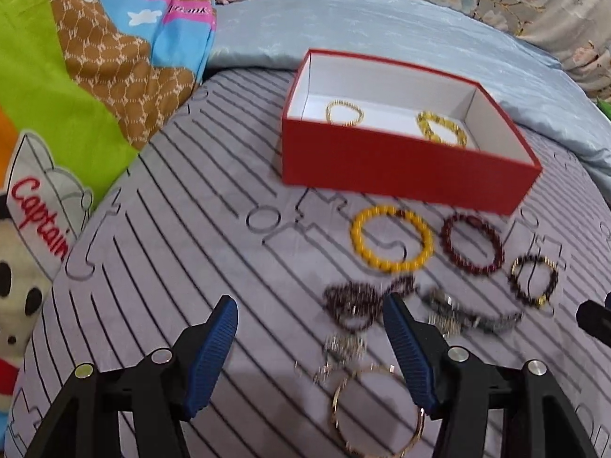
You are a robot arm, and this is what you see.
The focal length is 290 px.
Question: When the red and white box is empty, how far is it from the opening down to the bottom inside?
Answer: 6.3 centimetres

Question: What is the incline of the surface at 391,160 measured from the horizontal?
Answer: 89°

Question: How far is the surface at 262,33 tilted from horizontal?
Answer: 1°

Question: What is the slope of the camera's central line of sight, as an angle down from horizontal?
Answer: 54°

